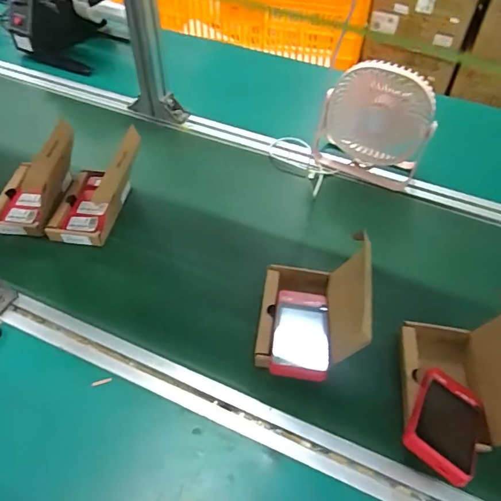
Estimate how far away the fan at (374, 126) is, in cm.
71.2
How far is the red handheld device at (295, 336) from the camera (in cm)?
51.4
